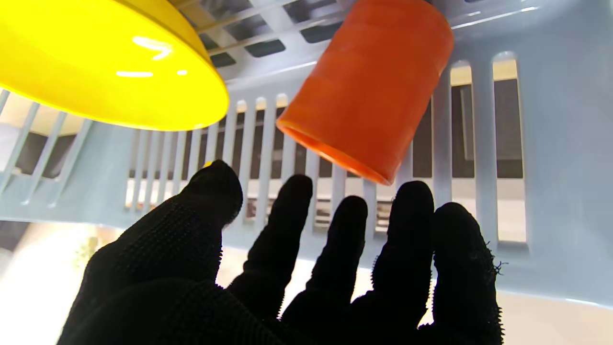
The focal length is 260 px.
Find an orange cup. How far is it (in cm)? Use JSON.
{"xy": [368, 91], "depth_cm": 11.6}
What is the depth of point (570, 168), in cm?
11.8
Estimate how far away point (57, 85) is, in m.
0.181
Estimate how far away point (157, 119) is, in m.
0.213
